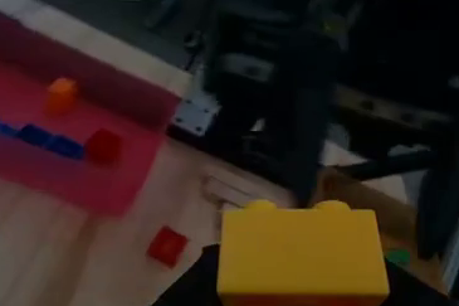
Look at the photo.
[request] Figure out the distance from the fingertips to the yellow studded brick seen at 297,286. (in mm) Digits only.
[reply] 36
